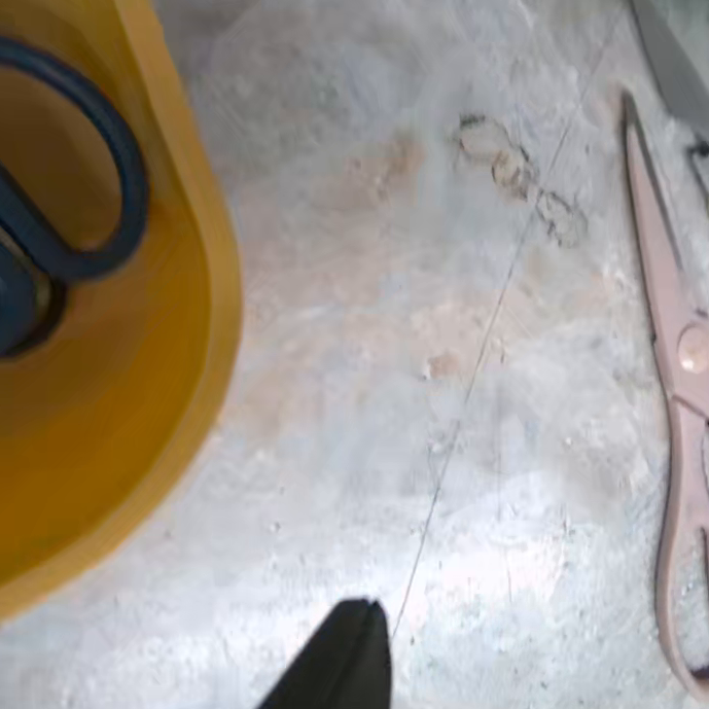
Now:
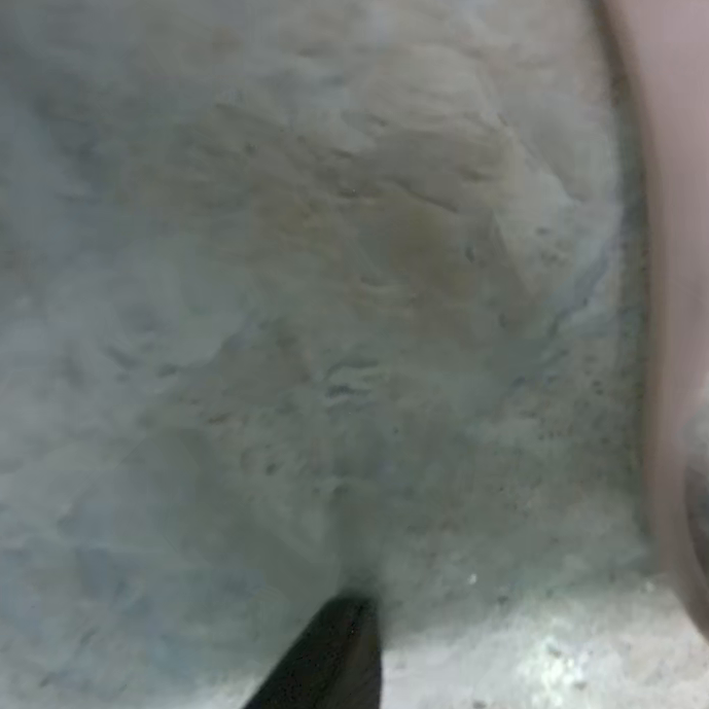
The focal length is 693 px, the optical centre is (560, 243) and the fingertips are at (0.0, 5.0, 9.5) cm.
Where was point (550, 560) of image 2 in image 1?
[620, 620]
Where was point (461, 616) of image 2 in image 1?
[585, 645]
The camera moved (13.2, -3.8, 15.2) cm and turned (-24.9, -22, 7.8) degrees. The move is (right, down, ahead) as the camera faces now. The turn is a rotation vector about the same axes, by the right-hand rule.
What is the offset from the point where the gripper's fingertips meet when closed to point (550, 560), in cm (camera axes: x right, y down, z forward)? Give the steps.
In image 1: (620, 620)
Lens distortion: small
Corrected for the turn = (620, 620) rotated by (24.9, 22, -7.8) degrees = (921, 278)
Disparity in x = 921 - 550 = 371 px
Pixels from centre = 921 - 560 = 361 px
Depth = (focal length * move right - pixels from centre * move ahead) / disparity = (693 * 13.2 - 361 * 15.2) / 371 = (9147.6 - 5487.2) / 371 = 3660.4 / 371 = 9.9 cm
Right of the camera ~ -0.2 cm
Down from the camera ~ 4.2 cm
From the fingertips = (right, down, depth) - fingertips = (-0.2, 4.2, 9.9) - (0.0, 5.0, 9.5) = (-0.2, -0.8, 0.4) cm
Is that point where the fingertips would close? maybe
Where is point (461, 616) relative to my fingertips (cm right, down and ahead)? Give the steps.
In image 1: (585, 645)
Lens distortion: small
Corrected for the turn = (585, 645) rotated by (24.9, 22, -7.8) degrees = (883, 300)
Disparity in x = 883 - 461 = 422 px
Pixels from centre = 883 - 560 = 323 px
Depth = (focal length * move right - pixels from centre * move ahead) / disparity = (693 * 13.2 - 323 * 15.2) / 422 = (9147.6 - 4909.6) / 422 = 4238 / 422 = 10.0 cm
Right of the camera ~ -1.4 cm
Down from the camera ~ 5.0 cm
From the fingertips = (right, down, depth) - fingertips = (-1.4, 5.0, 10.0) - (0.0, 5.0, 9.5) = (-1.4, 0.0, 0.5) cm
Is that point where the fingertips would close? yes
